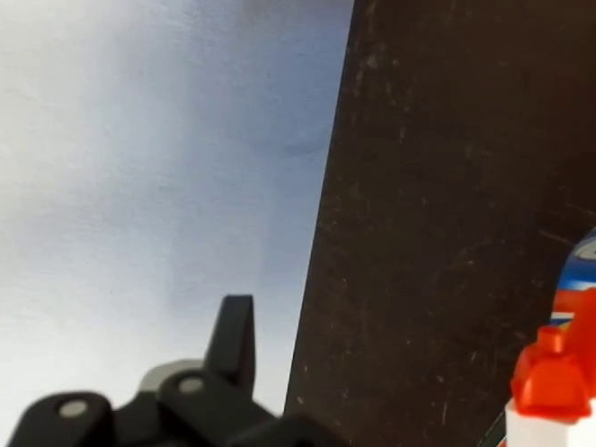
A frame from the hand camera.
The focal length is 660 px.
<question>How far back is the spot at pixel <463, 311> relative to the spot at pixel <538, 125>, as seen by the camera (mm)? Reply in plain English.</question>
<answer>Relative to the camera, the spot at pixel <463, 311> is deeper than the spot at pixel <538, 125> by 85 mm.</answer>
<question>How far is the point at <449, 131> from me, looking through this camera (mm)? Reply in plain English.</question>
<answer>The camera is separated from the point at <449, 131> by 486 mm.</answer>
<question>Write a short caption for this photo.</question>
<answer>Gripper over a pale and dark brown surface</answer>
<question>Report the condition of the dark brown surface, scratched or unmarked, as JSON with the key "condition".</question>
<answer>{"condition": "scratched"}</answer>
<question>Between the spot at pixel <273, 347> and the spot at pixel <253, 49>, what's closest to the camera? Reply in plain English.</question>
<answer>Comparing the spot at pixel <273, 347> with the spot at pixel <253, 49>, the nearer to the camera is the spot at pixel <253, 49>.</answer>
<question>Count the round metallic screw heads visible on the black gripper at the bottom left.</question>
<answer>Two</answer>
